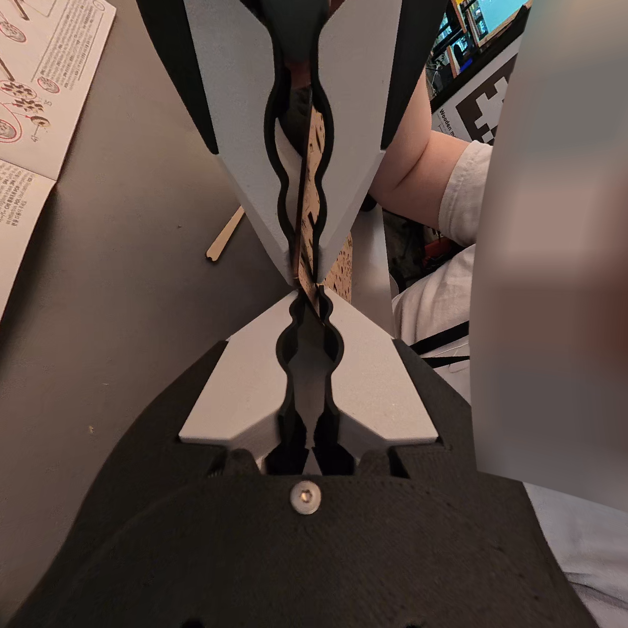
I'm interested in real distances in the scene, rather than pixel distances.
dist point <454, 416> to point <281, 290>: 19 centimeters
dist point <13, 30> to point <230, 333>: 20 centimeters
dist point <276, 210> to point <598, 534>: 32 centimeters
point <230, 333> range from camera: 19 centimeters
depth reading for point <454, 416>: 7 centimeters
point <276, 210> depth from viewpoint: 11 centimeters
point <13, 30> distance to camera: 14 centimeters
